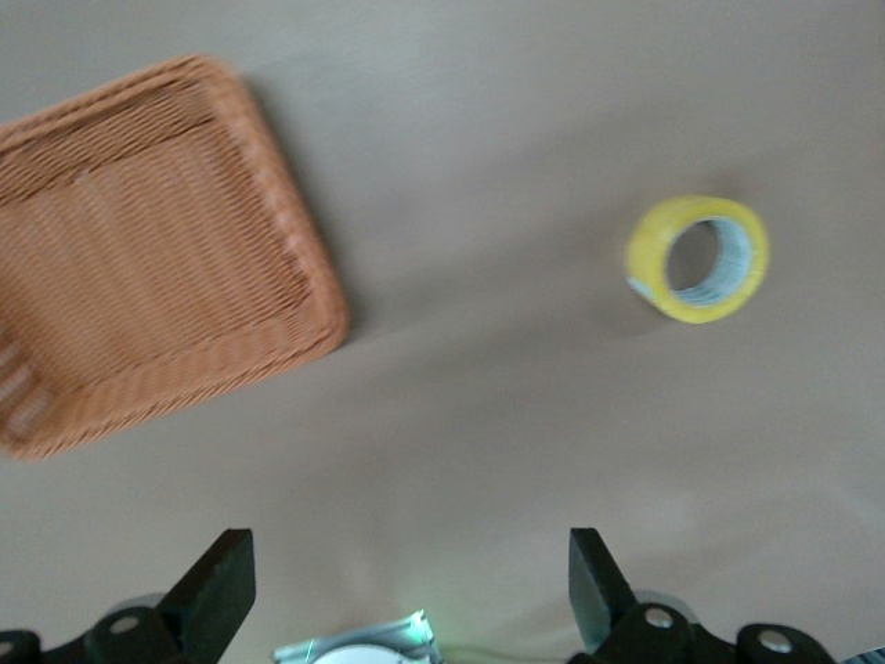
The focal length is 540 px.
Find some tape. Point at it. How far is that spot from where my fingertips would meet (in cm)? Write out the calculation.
Where the fingertips would meet: at (413, 540), depth ≈ 16.4 cm
Tape: at (736, 275), depth ≈ 48.7 cm
Ahead = object depth − fingertip depth = 48.7 − 16.4 = 32.3 cm
Right of the fingertips ≈ 27.5 cm
Down from the fingertips ≈ -11.9 cm
Distance = √(ahead² + right² + down²) = √(32.3² + 27.5² + (-11.9)²) = 44.1 cm
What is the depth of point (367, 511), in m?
0.585
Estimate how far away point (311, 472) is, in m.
0.565
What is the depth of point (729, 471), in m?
0.596
